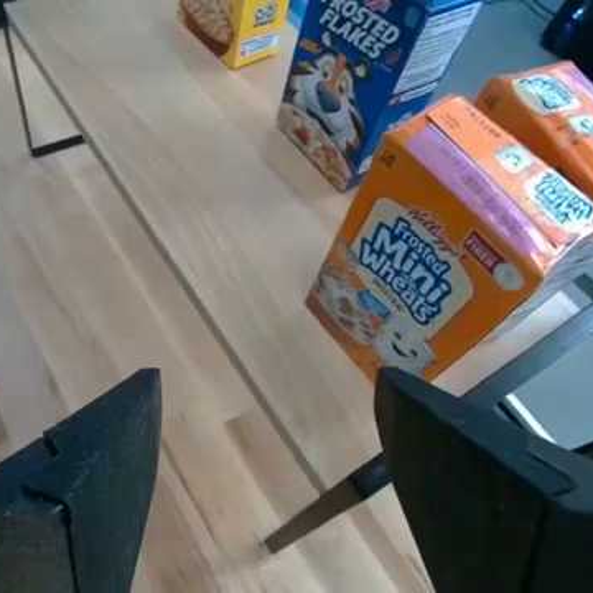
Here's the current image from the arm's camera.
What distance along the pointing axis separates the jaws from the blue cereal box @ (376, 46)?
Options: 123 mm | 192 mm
192 mm
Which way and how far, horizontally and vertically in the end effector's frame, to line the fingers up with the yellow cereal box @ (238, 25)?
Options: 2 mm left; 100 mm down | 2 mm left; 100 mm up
2 mm left; 100 mm up
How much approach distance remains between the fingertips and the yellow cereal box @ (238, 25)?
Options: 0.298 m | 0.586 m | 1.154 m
0.298 m
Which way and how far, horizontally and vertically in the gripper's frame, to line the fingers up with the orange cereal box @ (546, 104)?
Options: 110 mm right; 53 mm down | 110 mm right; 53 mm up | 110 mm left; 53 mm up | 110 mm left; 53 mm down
110 mm right; 53 mm up
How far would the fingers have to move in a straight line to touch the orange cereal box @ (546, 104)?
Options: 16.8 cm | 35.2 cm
16.8 cm
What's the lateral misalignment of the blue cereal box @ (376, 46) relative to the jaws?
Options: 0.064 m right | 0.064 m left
0.064 m right
